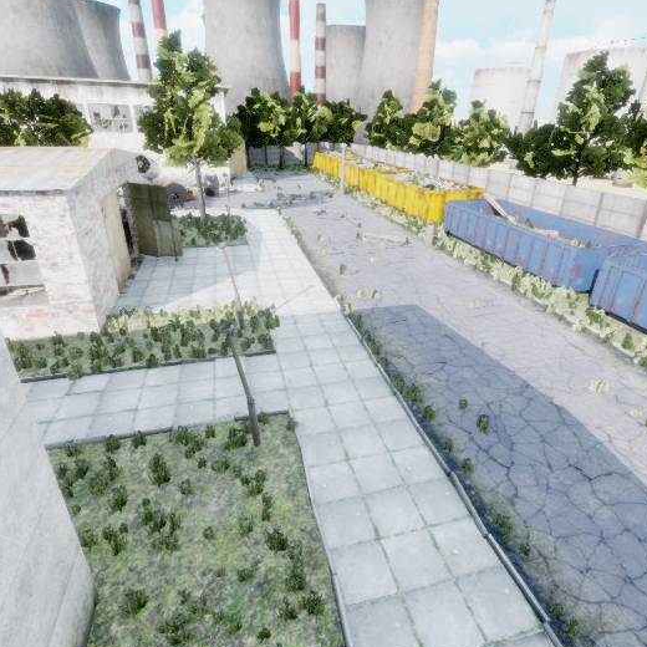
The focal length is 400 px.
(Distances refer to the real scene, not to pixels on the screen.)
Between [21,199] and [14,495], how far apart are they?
36.6 ft

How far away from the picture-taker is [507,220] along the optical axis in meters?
23.9

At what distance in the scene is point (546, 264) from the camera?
19223mm

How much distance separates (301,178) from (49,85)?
27728 mm

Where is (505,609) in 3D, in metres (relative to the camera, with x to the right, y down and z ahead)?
(2.99, 4.65, 6.63)

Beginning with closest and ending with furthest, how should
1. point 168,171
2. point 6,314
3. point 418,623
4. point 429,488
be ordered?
point 418,623, point 429,488, point 6,314, point 168,171

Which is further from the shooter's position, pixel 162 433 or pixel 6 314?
pixel 6 314

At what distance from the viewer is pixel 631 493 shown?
28.3 feet

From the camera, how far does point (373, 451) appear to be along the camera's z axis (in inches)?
380

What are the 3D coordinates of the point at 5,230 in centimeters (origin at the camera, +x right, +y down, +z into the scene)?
(-1601, -473, 2043)

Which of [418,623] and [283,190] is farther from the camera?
[283,190]

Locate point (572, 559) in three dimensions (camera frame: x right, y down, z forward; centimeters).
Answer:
(458, 430, 735)

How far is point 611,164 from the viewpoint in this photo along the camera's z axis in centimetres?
2654

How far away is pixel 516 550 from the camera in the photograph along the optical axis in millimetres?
7493

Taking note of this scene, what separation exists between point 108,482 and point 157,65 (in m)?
25.8

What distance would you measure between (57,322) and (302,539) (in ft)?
38.6

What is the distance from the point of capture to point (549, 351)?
45.4ft

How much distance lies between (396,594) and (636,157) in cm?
2646

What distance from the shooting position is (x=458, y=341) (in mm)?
14352

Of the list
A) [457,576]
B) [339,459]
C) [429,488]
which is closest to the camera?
[457,576]

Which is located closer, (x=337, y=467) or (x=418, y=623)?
(x=418, y=623)

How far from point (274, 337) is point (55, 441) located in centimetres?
691

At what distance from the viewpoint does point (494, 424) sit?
34.3 feet
